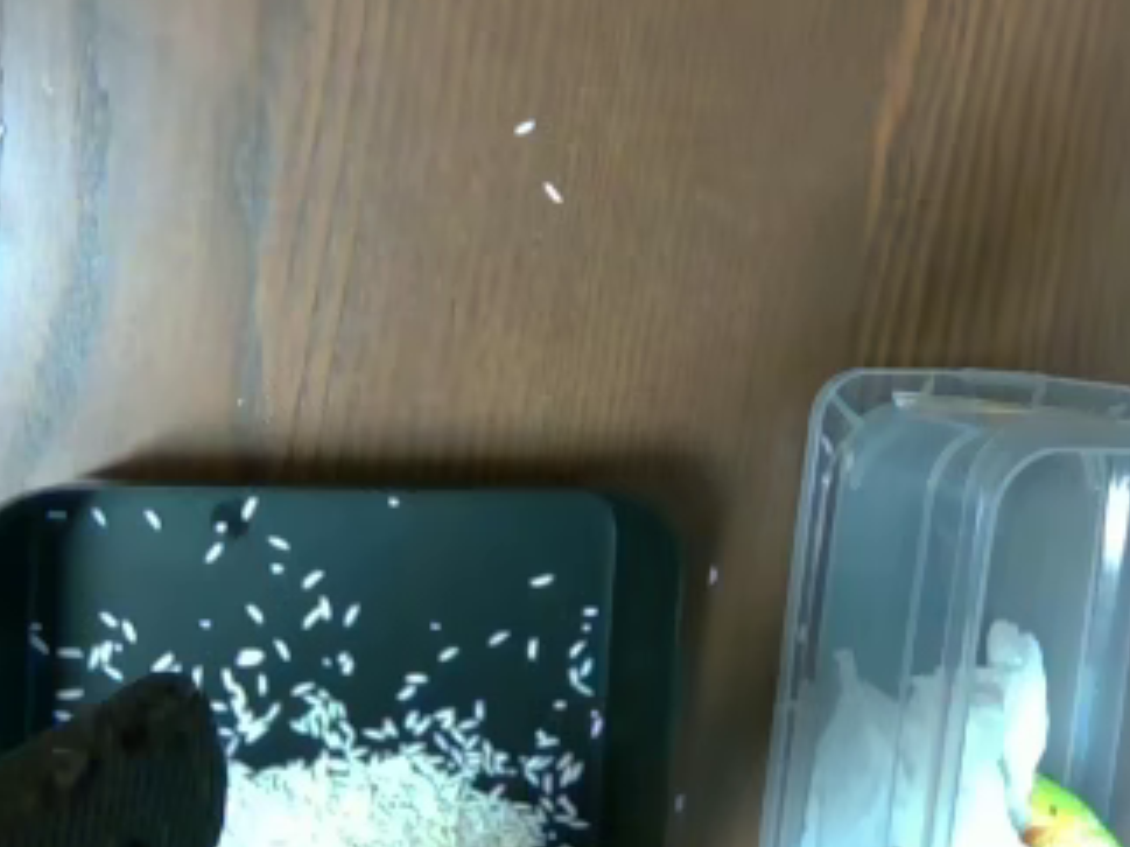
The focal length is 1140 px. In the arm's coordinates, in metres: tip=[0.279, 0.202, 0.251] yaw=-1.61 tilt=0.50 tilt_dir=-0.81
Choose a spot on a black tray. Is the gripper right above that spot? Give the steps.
Black tray: pixel (428, 554)
Spot straight below the gripper: (389, 347)
Gap right in the picture ≈ 0.011 m
Gap up in the picture ≈ -0.064 m
Picture right, in the arm's axes = (cos(yaw), sin(yaw)) = (cos(-1.61), sin(-1.61)) = (-0.039, -0.999)
Picture up, in the arm's axes = (-sin(yaw), cos(yaw)) = (0.999, -0.039)
Move = gap right × picture right + gap up × picture up = 0.011 × (-0.039, -0.999) + (-0.064) × (0.999, -0.039) = (-0.064, -0.008) m
Target = tip + move = (0.279, 0.202) + (-0.064, -0.008) = (0.215, 0.194) m
Length of the move = √((-0.064)² + (-0.008)²) = 0.064 m
Lined up (within 0.02 m)? 0.064 ≥ 0.02, so no
